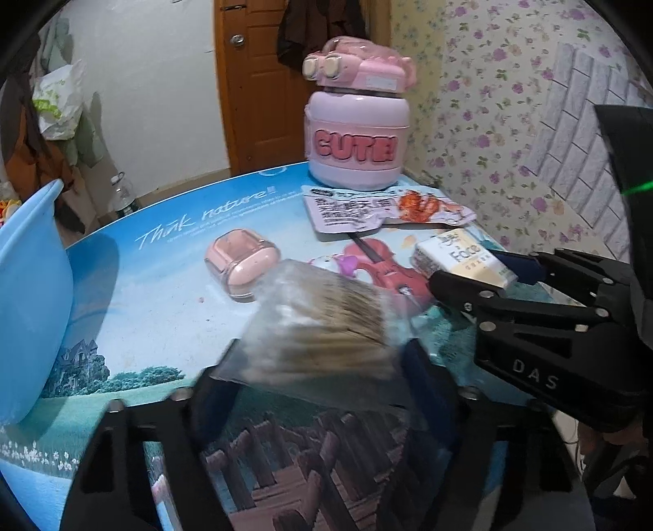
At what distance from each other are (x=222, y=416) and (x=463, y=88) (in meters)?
1.300

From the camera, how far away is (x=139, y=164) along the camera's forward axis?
3.549ft

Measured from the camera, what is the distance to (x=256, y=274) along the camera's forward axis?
0.136 m

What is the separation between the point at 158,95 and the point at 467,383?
1.618m

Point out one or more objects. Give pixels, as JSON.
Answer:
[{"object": "blue basin", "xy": [33, 286]}]

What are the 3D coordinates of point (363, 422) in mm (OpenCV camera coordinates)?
(17, 66, 98)

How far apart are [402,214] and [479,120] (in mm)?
1039

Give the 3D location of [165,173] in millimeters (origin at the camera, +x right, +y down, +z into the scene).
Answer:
(-984, -627, 1213)

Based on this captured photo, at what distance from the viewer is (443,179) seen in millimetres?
1131

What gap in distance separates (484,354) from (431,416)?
0.105 ft

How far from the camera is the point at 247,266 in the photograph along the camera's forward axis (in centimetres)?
13.3

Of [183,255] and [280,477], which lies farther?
[183,255]

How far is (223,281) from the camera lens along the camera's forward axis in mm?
133

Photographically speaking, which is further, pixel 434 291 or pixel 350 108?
pixel 350 108

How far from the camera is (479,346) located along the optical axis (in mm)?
81

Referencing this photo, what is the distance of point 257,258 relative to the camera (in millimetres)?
137

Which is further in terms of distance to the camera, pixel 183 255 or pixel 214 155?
pixel 214 155

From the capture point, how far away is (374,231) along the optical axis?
197mm
